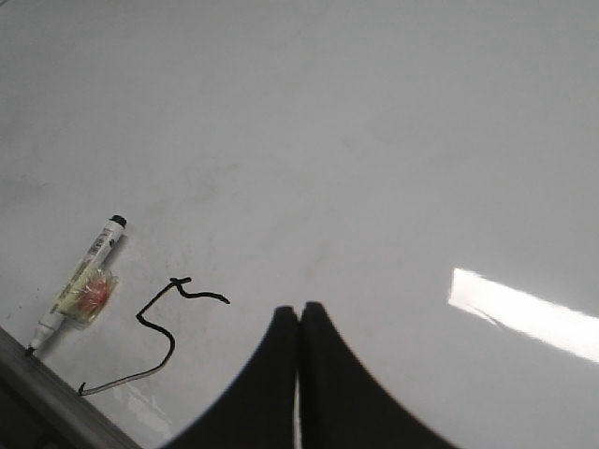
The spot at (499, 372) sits 11.7in from the camera.
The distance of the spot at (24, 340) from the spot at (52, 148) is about 9.2in.
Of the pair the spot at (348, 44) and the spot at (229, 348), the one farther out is the spot at (348, 44).
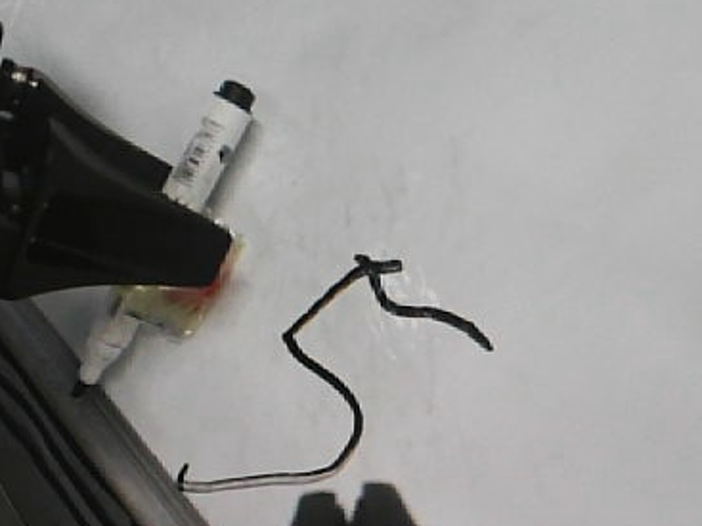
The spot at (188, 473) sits 13.3in from the camera.
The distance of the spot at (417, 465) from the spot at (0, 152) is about 6.2in.
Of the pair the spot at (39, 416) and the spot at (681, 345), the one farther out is the spot at (39, 416).
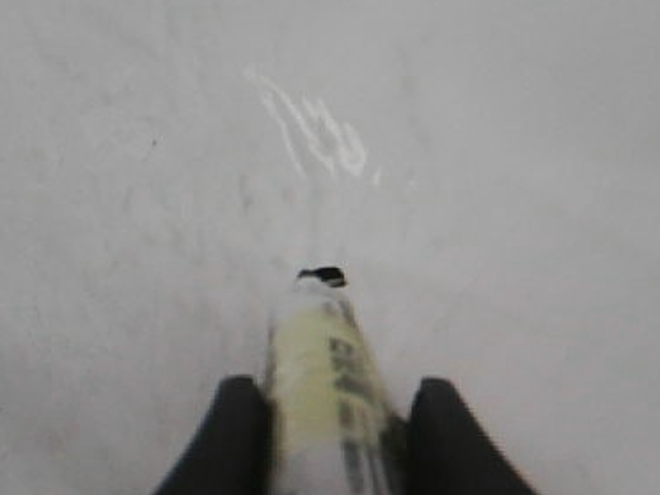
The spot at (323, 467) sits 3.6in from the camera.
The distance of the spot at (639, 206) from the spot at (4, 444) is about 6.4in.
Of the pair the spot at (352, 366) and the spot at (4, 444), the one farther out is the spot at (4, 444).
